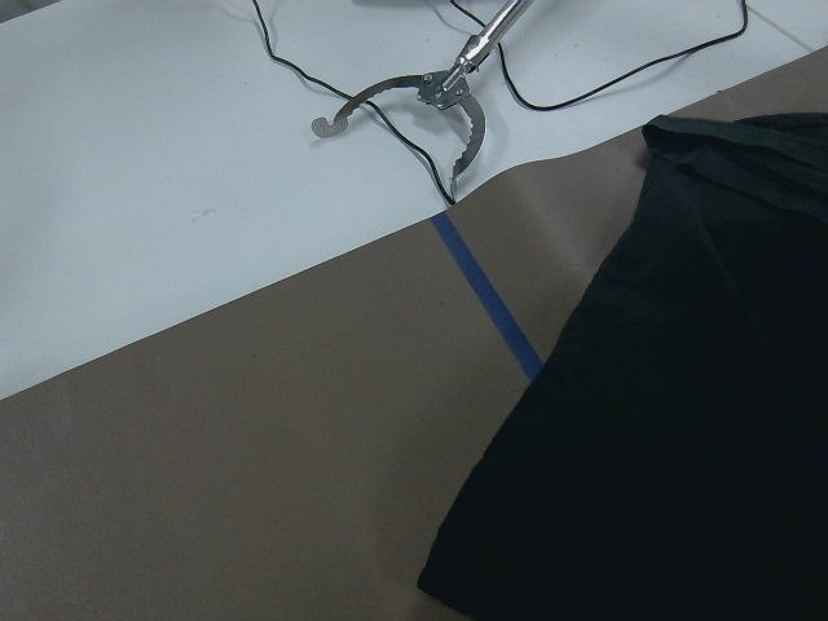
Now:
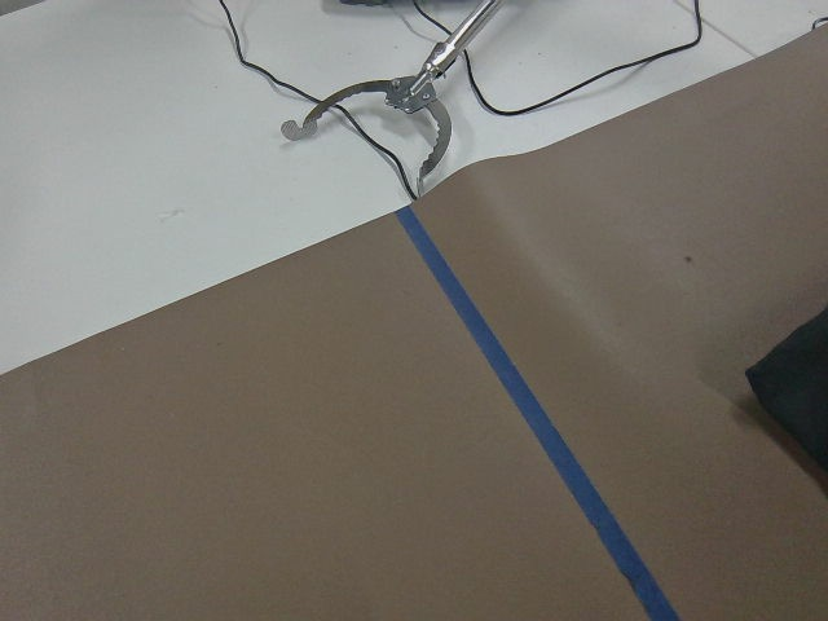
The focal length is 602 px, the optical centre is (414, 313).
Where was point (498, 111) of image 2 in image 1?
[533, 106]
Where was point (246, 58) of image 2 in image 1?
[275, 53]
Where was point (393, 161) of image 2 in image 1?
[426, 159]
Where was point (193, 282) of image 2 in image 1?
[225, 284]
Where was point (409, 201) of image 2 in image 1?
[444, 204]
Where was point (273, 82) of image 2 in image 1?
[303, 77]
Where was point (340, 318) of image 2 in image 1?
[375, 330]
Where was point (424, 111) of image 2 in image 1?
[458, 108]
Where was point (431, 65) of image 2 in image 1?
[464, 59]
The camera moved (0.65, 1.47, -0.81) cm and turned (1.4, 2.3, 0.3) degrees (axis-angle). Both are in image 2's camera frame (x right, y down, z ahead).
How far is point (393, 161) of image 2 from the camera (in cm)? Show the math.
In image 1: (426, 159)
Lens distortion: small
Corrected for the turn = (426, 159) rotated by (-1.4, -2.3, -0.3) degrees = (401, 175)
Disparity in y = 175 - 161 = 14 px
Pixels from centre = 175 - 313 = -138 px
Depth = (focal length * move down - pixels from centre * move ahead) / disparity = (602 * 1.47 - (-138) * (-0.81)) / 14 = (884.94 - 111.78) / 14 = 773.16 / 14 = 55.2 cm
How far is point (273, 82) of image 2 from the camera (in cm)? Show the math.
In image 1: (303, 77)
Lens distortion: small
Corrected for the turn = (303, 77) rotated by (-1.4, -2.3, -0.3) degrees = (278, 93)
Disparity in y = 93 - 82 = 11 px
Pixels from centre = 93 - 313 = -220 px
Depth = (focal length * move down - pixels from centre * move ahead) / disparity = (602 * 1.47 - (-220) * (-0.81)) / 11 = (884.94 - 178.2) / 11 = 706.74 / 11 = 64.2 cm
